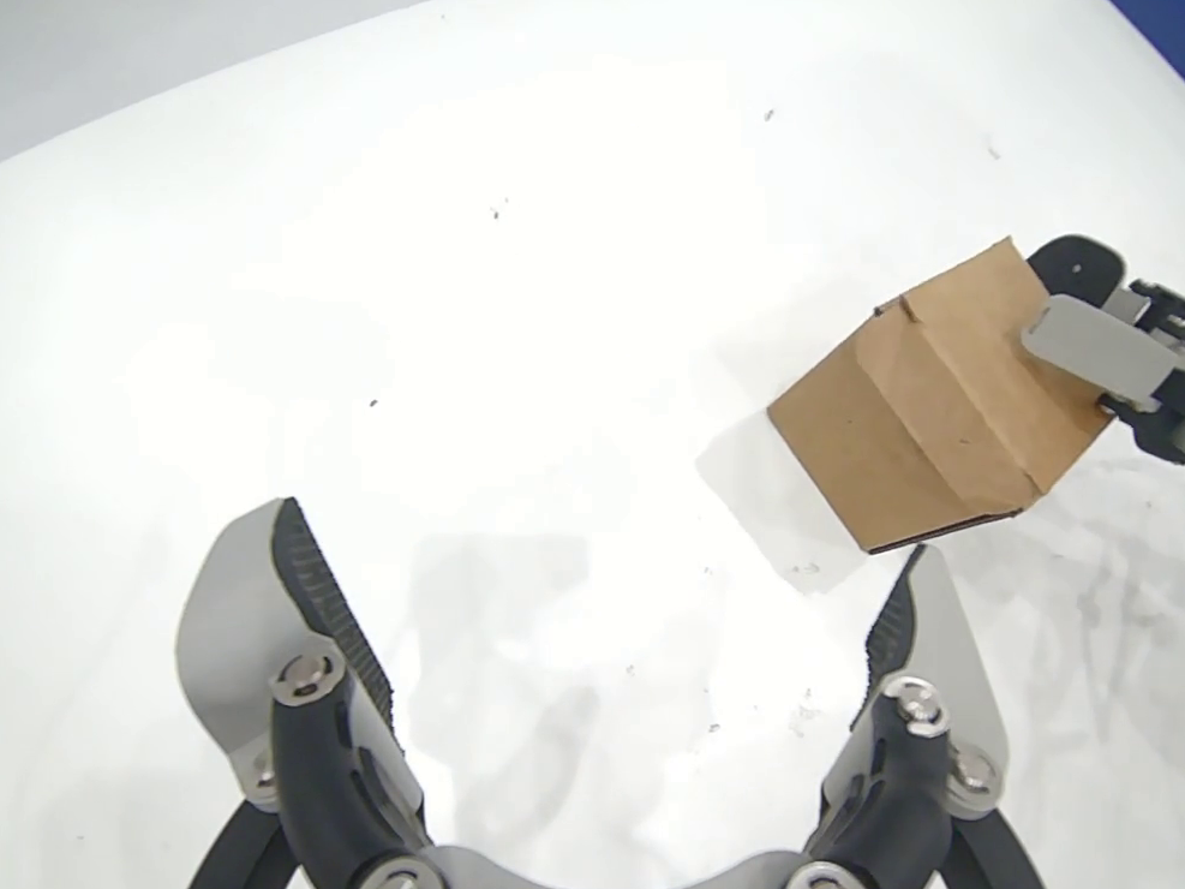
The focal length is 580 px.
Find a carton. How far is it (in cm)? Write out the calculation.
Position in the image: (919, 434)
Endpoints: (878, 307), (1004, 517)
Size in the image = sqrt((1004 - 878)^2 + (517 - 307)^2) = 245 px
Real size ≈ 8.8 cm
Depth = focal length * real size / size in the image = 580 * 8.8 / 245 = 20.8 cm
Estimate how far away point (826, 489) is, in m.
0.262
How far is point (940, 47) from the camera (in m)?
0.377
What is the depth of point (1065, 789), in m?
0.254
